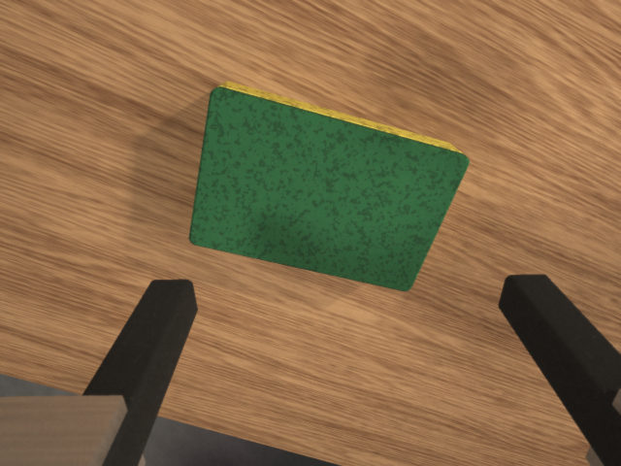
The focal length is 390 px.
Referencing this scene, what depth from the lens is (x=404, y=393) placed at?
27.2cm

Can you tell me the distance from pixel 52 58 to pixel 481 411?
329mm

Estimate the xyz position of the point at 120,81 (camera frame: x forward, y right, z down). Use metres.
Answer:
(0.178, -0.086, -0.068)

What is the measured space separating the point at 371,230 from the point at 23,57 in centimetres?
17.2

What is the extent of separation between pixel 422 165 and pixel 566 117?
0.079 m

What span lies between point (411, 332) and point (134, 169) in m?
0.185

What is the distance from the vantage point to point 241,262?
8.74 inches

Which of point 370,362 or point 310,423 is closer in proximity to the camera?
point 370,362

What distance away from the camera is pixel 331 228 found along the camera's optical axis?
18.4 cm

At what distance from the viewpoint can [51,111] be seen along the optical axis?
183 millimetres

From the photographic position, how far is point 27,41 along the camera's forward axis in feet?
0.558

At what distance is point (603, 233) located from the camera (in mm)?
217

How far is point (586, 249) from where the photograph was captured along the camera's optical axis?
0.221m

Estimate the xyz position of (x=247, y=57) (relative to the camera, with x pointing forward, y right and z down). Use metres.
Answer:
(0.174, -0.028, -0.077)

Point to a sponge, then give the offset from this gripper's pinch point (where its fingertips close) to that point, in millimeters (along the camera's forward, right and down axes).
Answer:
(320, 188), offset (63, -6, -37)

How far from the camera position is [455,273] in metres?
0.227
